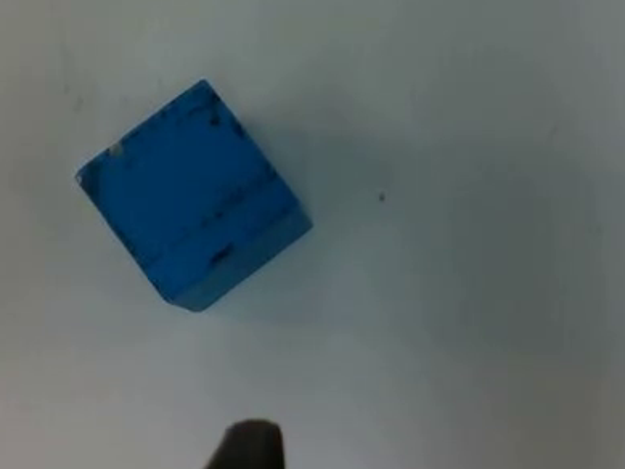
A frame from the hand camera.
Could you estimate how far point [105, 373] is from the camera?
Roughly 331mm.
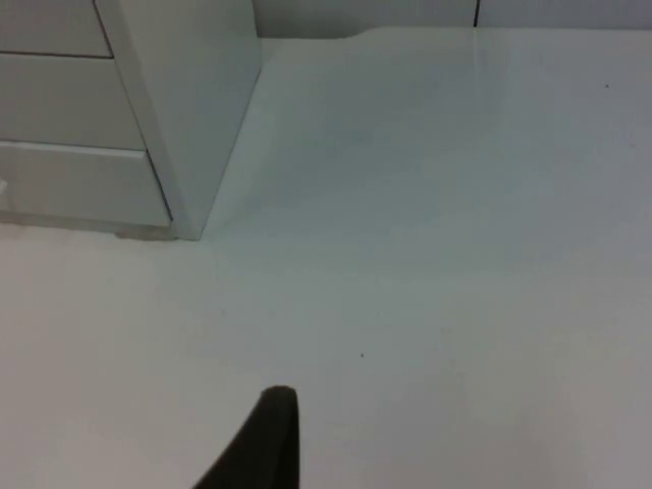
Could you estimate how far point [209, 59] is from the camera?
Roughly 518mm.
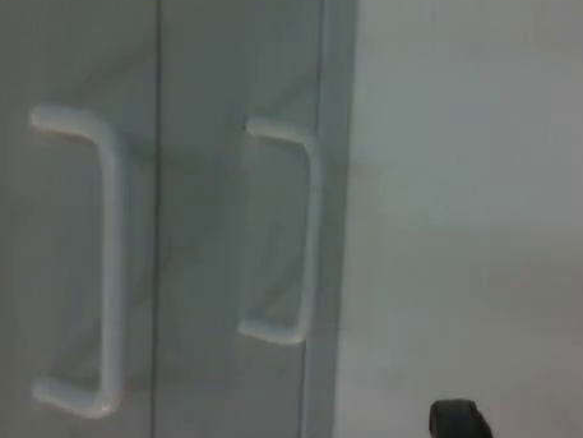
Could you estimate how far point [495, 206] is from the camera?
Roughly 258mm.
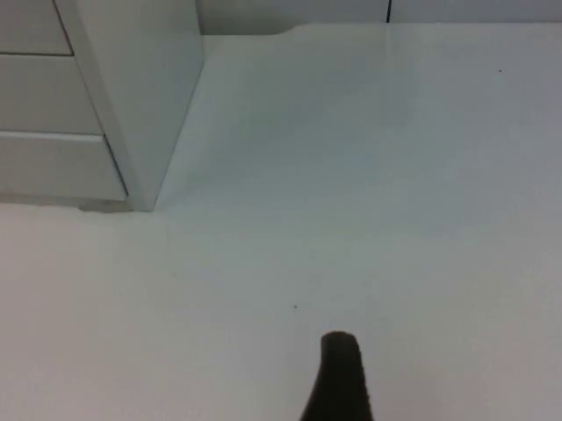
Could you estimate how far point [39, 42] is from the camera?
Roughly 382mm.
